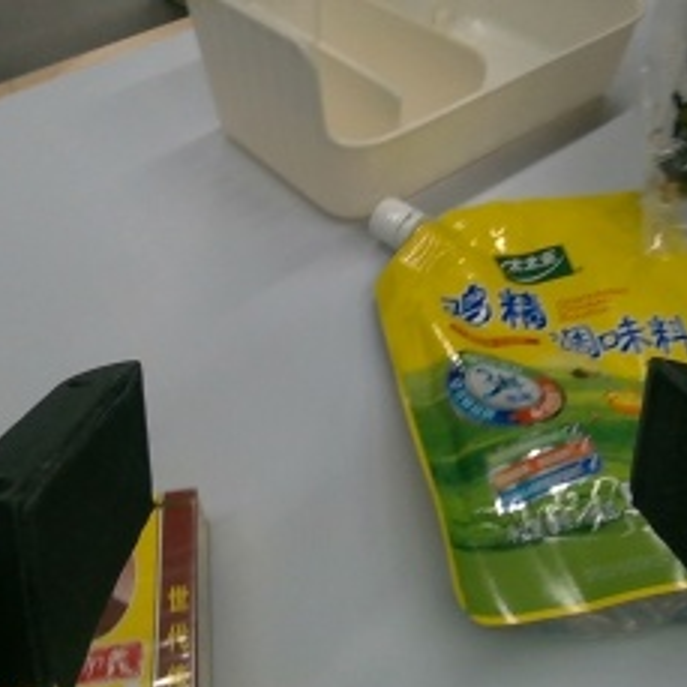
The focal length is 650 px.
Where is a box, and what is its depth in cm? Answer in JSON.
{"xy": [370, 91], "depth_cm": 29.5}
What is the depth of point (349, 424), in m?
0.25
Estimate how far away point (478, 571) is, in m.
0.19
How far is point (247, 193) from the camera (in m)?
0.34
